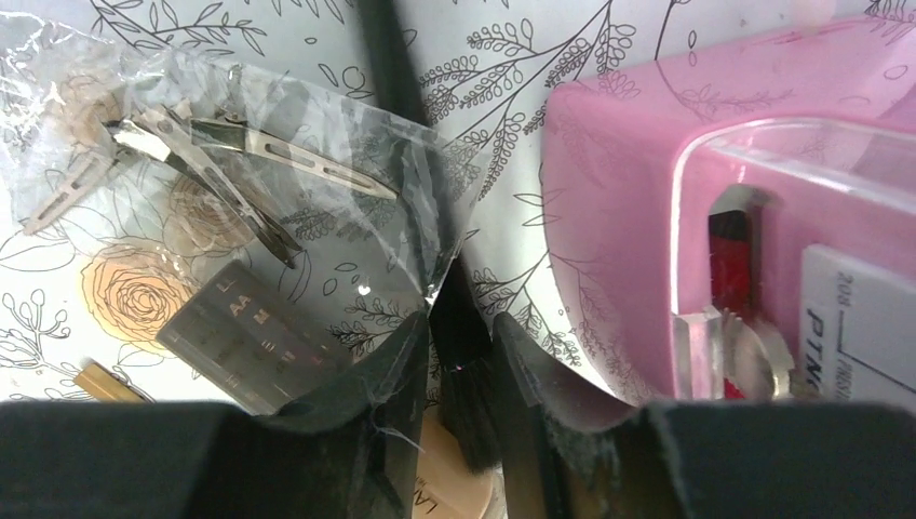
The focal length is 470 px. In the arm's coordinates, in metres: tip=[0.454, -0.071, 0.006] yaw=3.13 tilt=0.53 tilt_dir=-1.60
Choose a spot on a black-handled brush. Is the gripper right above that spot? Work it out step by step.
Black-handled brush: at (456, 323)
Going straight down, the gripper lands at: (459, 322)
Error right in the picture ≈ -0.002 m
Error up in the picture ≈ -0.001 m
Picture right, in the arm's axes = (cos(yaw), sin(yaw)) = (cos(3.13), sin(3.13)) = (-1.000, 0.012)
Picture up, in the arm's axes = (-sin(yaw), cos(yaw)) = (-0.012, -1.000)
Move = error right · picture right + error up · picture up = -0.002 · (-1.000, 0.012) + (-0.001) · (-0.012, -1.000) = (0.002, 0.001) m
Goal = tip + move = (0.454, -0.071) + (0.002, 0.001) = (0.456, -0.070) m
Length of the move = √(0.002² + 0.001²) = 0.002 m
Lined up (within 0.02 m)? 0.002 < 0.02, so yes
